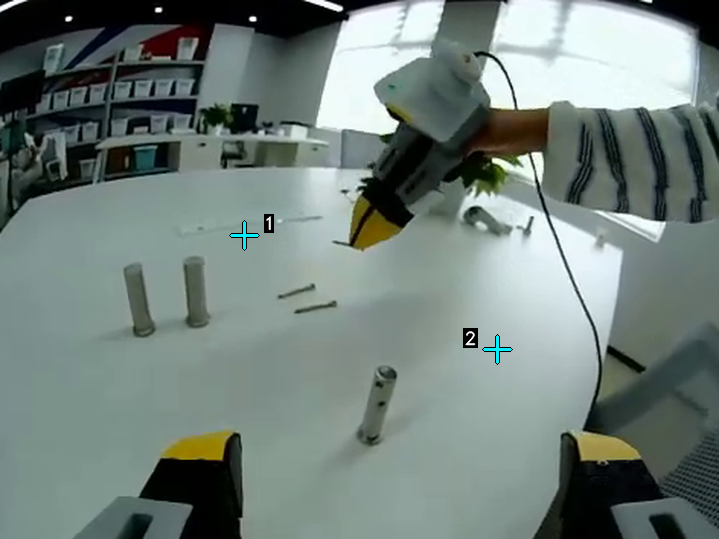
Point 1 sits 20 inches from the camera.
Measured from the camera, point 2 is 13 inches away.
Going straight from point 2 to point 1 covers 16 inches.
